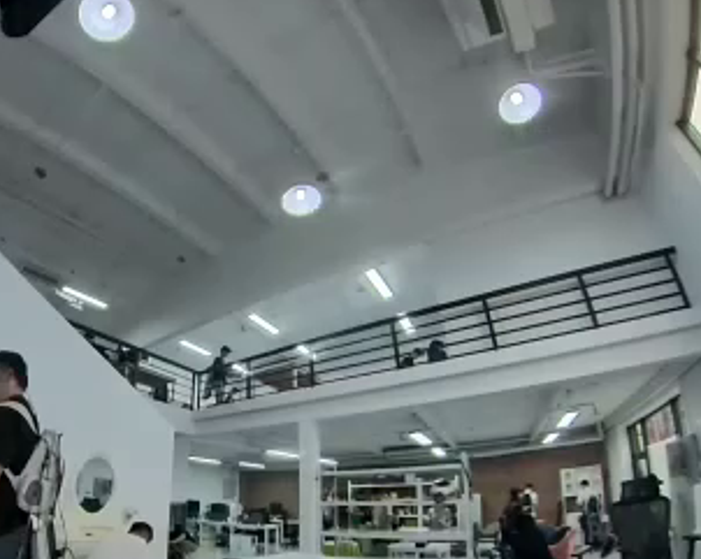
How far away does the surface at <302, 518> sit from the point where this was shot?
166.2 in
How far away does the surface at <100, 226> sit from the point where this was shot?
239.2 in
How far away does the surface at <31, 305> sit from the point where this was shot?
98.2 in
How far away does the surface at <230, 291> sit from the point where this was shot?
277.6 in
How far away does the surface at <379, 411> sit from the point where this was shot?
188.2 in
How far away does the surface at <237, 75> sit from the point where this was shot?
191.3 in
